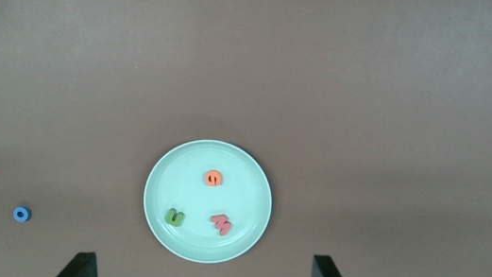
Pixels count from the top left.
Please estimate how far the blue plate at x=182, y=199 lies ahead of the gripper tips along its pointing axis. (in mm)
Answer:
414
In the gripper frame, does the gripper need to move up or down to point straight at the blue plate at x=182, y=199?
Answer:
down
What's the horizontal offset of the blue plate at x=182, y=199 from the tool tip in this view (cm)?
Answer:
left 6.4
